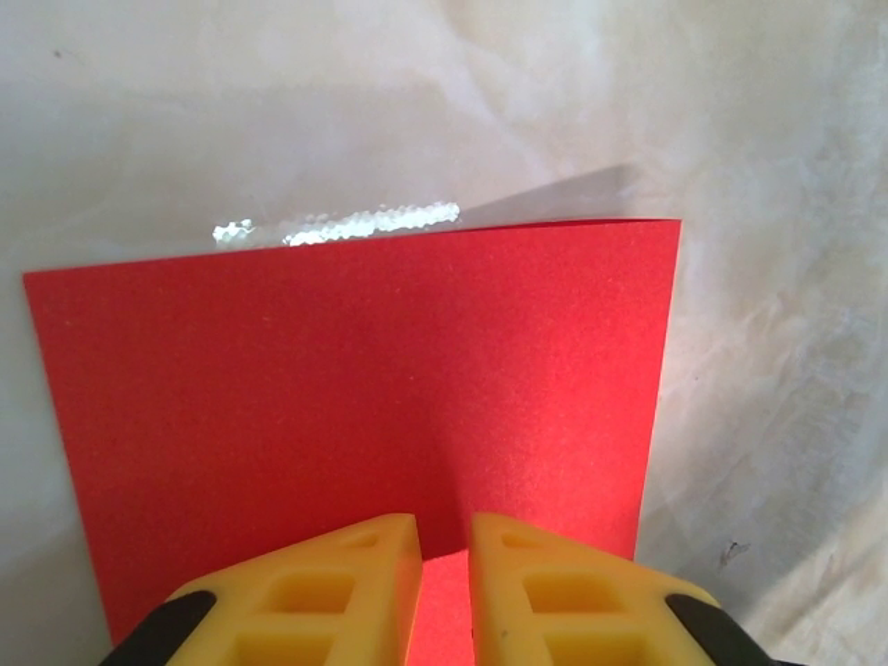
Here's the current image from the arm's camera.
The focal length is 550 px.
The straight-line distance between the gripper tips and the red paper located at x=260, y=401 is 4cm.
